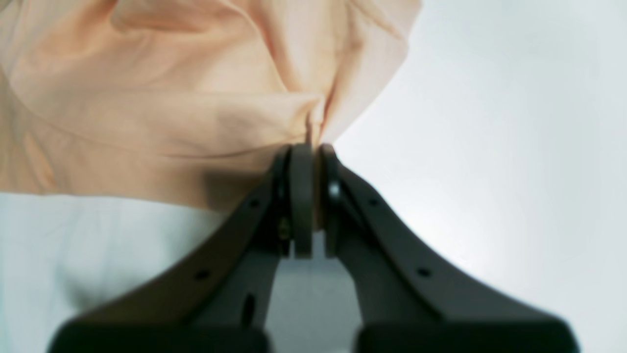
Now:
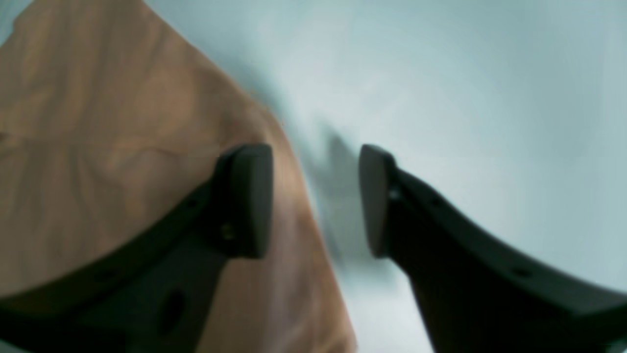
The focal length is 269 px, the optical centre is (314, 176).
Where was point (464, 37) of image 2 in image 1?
out of view
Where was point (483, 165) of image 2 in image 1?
out of view
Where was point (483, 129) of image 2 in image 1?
out of view
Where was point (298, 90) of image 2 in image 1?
out of view
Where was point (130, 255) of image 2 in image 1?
on the gripper
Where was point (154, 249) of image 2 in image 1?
on the gripper
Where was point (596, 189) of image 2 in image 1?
out of view
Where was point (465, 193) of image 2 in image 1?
out of view
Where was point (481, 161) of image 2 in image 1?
out of view
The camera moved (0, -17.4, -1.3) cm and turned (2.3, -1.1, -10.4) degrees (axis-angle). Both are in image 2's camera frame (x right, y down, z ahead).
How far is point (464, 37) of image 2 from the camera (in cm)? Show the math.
Same point in image 1: out of view, so can't triangulate
Depth by eye ≈ 17.0 cm
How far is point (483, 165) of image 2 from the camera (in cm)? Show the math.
Same point in image 1: out of view, so can't triangulate
Depth by eye ≈ 15.7 cm
